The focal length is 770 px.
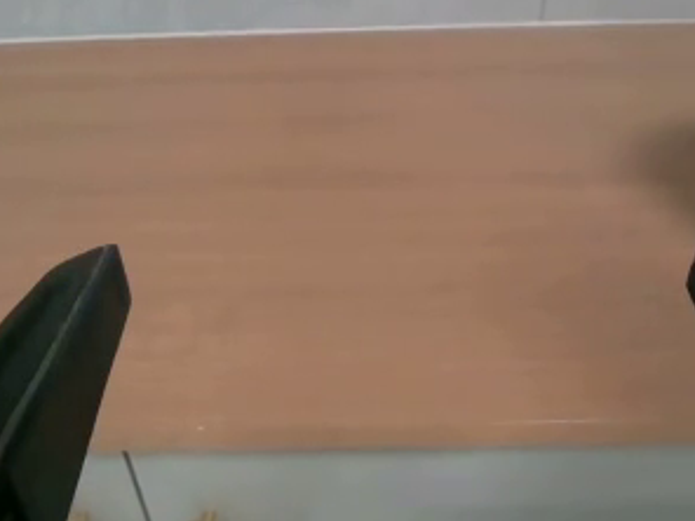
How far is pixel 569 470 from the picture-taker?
38.9 centimetres

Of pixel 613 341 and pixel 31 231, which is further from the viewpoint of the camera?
pixel 31 231

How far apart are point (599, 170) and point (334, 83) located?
27.6cm

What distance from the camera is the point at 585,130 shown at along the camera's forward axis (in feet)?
2.102

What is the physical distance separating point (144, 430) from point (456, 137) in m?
0.371

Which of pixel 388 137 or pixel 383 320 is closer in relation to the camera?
pixel 383 320

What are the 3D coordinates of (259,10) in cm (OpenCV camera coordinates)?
(-9.7, -27.4, 84.5)

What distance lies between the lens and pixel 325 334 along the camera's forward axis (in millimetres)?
450

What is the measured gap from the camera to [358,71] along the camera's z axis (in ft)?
2.484

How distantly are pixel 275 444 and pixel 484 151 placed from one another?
332 mm

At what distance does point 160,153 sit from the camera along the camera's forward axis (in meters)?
0.636

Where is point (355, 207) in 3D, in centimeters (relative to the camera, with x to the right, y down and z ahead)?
(0.6, -3.8, 55.8)

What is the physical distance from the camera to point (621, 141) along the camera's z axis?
2.046 feet

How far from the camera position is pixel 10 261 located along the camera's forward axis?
1.716 ft

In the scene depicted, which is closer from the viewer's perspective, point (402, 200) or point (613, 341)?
point (613, 341)

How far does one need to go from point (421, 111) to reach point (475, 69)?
10.8 centimetres

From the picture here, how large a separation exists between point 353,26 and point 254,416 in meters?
0.572

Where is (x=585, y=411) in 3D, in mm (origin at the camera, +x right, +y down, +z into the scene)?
(125, 80, 392)

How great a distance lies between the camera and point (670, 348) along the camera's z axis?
425 millimetres

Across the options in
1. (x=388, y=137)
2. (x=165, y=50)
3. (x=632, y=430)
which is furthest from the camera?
(x=165, y=50)

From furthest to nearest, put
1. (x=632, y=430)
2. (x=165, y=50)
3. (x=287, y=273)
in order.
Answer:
(x=165, y=50) > (x=287, y=273) > (x=632, y=430)

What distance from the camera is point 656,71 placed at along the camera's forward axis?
73.9cm

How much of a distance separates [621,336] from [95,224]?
0.371 metres
